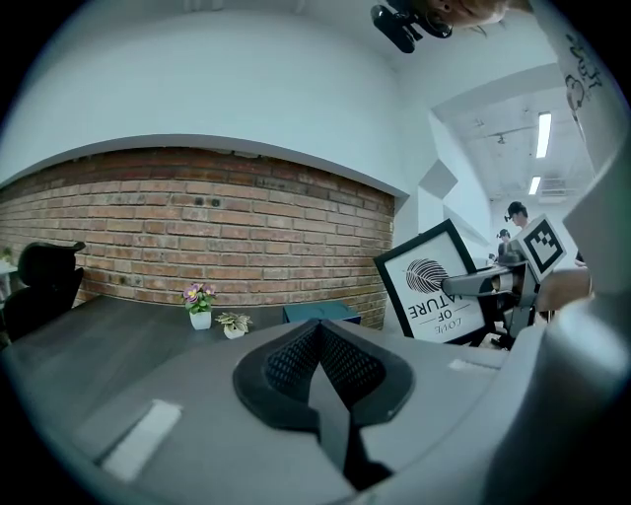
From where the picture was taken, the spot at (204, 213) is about 50.8 cm away.
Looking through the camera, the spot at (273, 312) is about 58.5 cm away.
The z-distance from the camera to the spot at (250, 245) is 59.7 cm.
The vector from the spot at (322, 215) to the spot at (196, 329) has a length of 69.9 cm.
